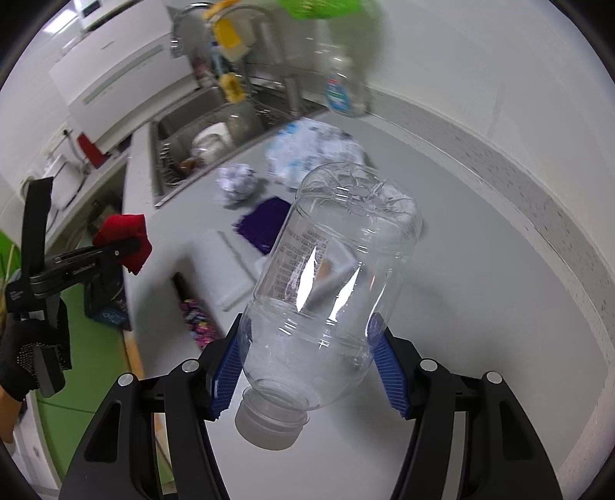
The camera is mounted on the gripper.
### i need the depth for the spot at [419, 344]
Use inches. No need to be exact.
8

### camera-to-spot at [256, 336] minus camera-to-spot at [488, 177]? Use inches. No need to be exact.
-6

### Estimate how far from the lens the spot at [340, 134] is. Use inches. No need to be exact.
12

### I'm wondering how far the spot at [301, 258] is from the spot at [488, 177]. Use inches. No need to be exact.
13

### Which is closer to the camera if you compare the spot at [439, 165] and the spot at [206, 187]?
spot at [439, 165]

